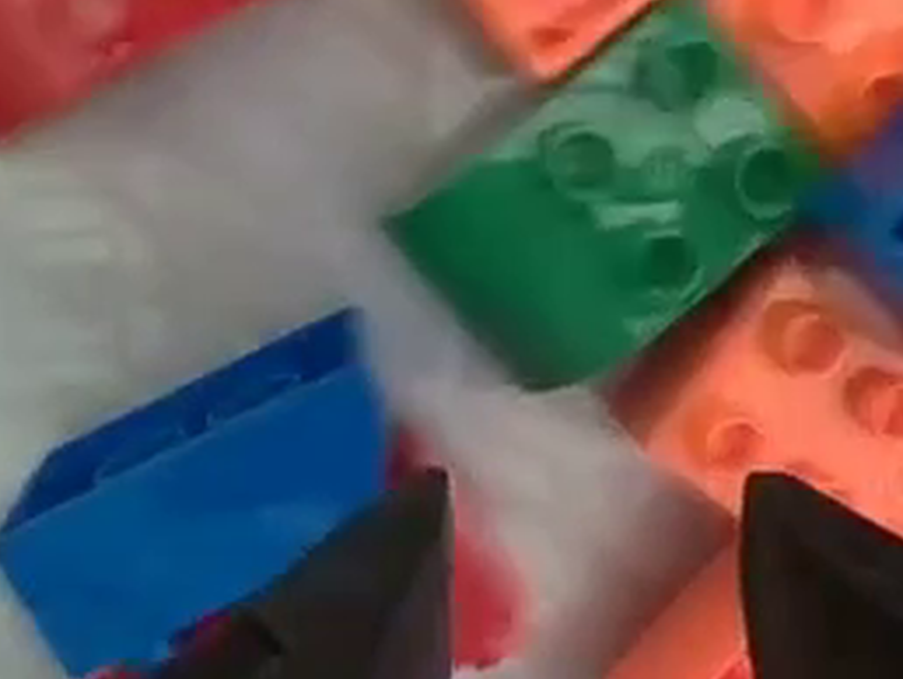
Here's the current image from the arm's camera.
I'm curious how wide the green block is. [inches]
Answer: Maybe 1.2 inches.
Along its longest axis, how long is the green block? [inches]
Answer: 1.9 inches.
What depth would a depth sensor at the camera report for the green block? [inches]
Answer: Depth: 5.5 inches.
